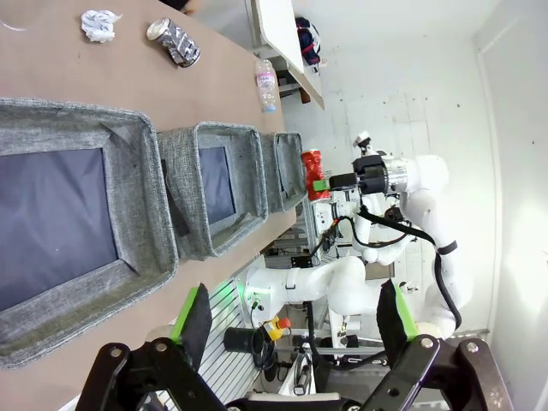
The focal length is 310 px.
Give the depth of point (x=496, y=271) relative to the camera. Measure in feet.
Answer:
10.5 ft
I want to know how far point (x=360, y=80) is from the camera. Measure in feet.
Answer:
11.0 ft
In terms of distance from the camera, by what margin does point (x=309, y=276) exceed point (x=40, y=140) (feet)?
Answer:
2.3 ft
